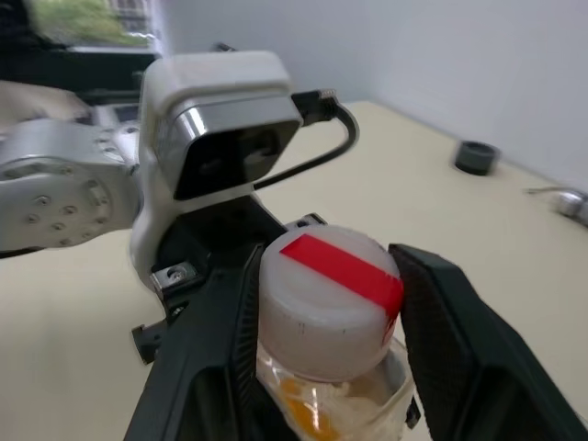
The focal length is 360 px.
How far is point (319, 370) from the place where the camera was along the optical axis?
0.292 feet

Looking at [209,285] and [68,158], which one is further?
[68,158]

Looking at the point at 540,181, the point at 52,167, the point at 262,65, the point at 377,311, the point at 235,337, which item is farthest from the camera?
the point at 540,181

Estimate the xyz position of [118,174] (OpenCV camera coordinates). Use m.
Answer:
(-0.086, -0.023, 0.183)

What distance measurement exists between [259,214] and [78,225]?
0.11 metres

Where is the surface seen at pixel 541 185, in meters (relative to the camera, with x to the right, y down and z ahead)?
(0.395, -0.054, 0.555)

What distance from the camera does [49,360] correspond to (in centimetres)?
25.7

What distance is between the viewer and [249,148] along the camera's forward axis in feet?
0.40

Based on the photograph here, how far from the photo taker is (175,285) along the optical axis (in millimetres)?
135

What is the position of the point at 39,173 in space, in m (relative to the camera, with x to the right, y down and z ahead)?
(-0.116, -0.022, 0.169)

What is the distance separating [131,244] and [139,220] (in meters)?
0.01

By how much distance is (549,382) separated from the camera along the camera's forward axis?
6.1 cm

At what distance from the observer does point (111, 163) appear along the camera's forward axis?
7.06 inches

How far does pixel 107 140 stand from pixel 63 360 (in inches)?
6.73

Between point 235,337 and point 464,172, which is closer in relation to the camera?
point 235,337

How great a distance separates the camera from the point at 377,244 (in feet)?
0.33

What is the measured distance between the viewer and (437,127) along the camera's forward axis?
719 mm

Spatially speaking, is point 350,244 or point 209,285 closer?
point 209,285

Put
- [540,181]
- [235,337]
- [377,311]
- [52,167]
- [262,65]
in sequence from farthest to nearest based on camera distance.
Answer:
[540,181]
[52,167]
[262,65]
[377,311]
[235,337]

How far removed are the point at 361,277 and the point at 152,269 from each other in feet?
0.34

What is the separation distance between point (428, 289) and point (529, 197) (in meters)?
0.55

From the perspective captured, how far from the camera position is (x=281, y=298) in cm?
8.7

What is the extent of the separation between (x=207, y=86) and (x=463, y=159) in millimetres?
556
